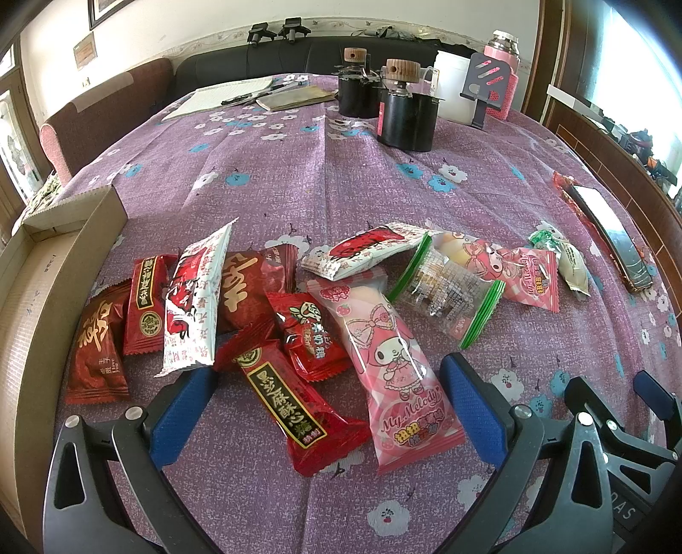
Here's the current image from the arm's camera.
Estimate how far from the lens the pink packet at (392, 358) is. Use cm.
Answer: It's 9.6 cm away.
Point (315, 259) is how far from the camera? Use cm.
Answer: Estimated at 13.6 cm.
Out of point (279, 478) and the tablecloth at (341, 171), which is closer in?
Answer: Point (279, 478), I think.
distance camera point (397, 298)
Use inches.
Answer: 5.1 in, roughly.
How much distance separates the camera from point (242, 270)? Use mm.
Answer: 116 mm.
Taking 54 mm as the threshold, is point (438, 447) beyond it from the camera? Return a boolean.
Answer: True
